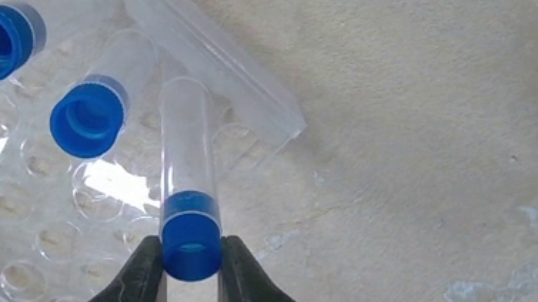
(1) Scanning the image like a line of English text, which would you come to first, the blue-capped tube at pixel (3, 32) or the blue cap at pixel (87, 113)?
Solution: the blue-capped tube
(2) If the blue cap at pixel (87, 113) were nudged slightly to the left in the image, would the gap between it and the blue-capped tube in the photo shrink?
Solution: yes
